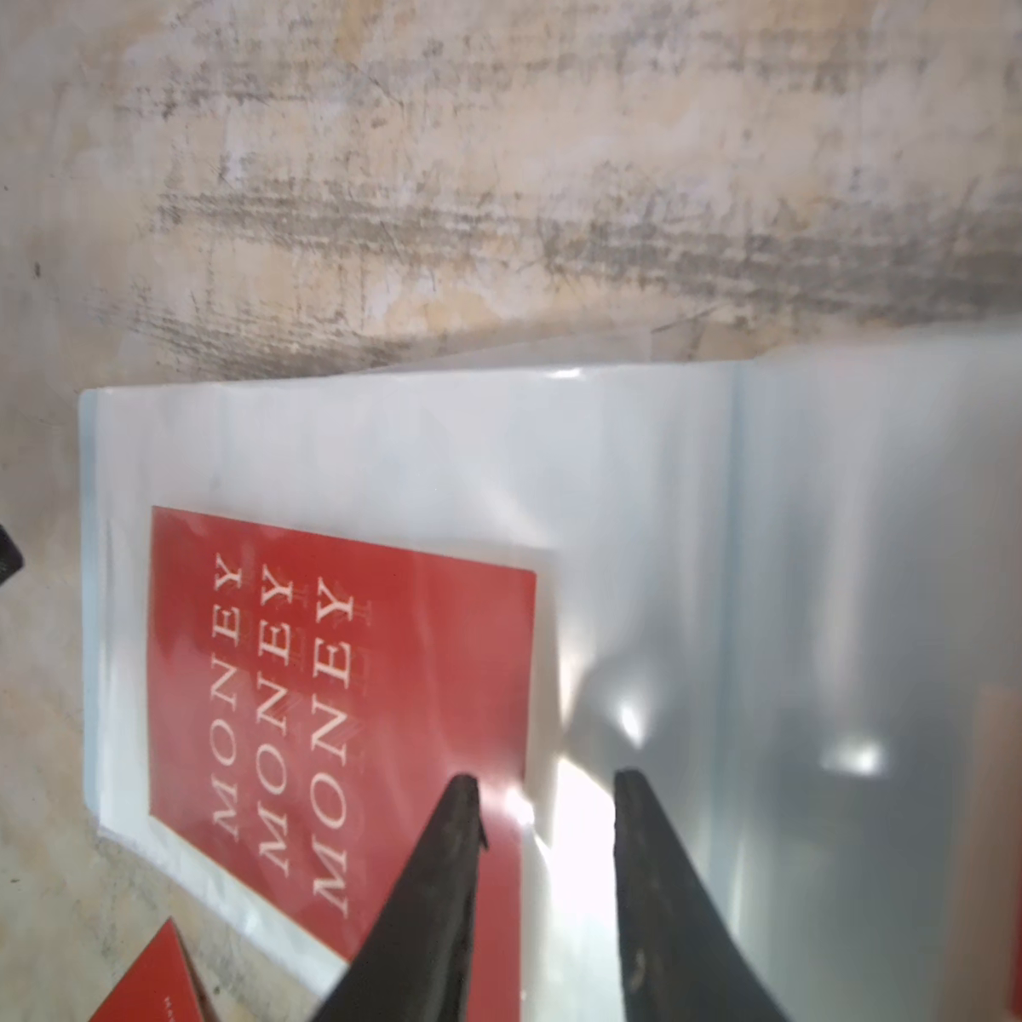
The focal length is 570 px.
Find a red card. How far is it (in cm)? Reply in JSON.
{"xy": [338, 657], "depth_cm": 14.0}
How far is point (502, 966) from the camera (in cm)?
12.2
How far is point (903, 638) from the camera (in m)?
0.09
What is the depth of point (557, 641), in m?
0.11
